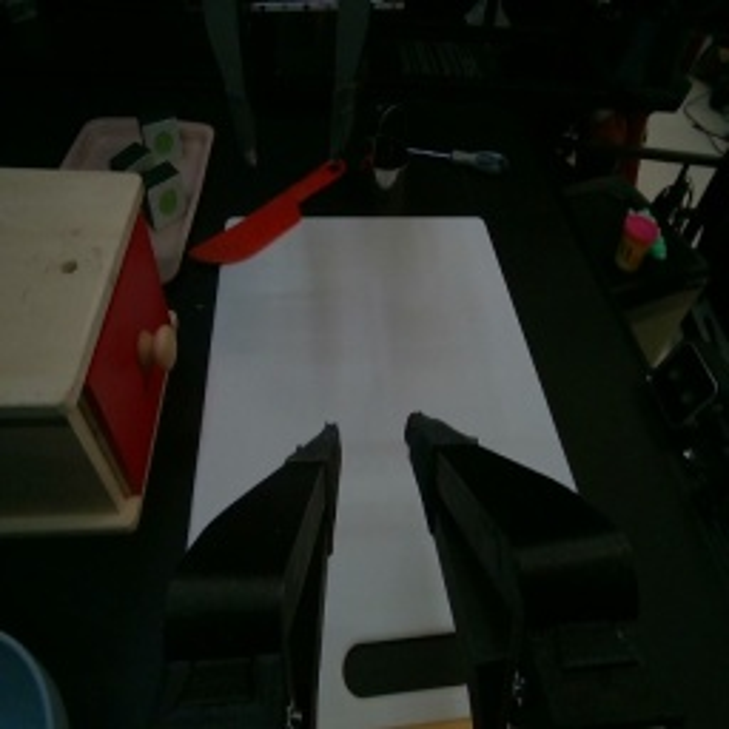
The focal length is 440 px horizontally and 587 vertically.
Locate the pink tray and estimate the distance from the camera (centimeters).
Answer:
[101, 143], 50.2 centimeters

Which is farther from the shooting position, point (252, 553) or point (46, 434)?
point (46, 434)

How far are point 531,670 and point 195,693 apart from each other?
5.2cm

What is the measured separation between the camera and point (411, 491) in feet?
1.031

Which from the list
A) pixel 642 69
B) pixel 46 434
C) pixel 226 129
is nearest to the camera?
pixel 46 434

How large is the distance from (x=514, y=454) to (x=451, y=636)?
11.7cm

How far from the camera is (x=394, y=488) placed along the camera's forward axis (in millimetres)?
315

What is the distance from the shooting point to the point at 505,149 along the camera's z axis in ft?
1.878

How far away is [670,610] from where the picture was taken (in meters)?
0.284

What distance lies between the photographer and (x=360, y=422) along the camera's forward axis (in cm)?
34.0

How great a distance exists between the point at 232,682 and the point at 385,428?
0.274 meters

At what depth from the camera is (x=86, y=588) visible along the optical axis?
0.268m

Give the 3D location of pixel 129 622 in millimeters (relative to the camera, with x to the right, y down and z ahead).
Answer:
(-142, 111, 259)

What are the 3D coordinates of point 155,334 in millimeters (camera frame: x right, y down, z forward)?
(-153, -21, 316)

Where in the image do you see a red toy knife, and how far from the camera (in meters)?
(271, 217), 0.456 meters

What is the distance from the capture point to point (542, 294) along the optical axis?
434 millimetres

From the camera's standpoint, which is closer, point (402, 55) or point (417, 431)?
point (417, 431)

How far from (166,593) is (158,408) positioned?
0.103 metres

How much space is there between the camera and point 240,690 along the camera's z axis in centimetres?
6.7
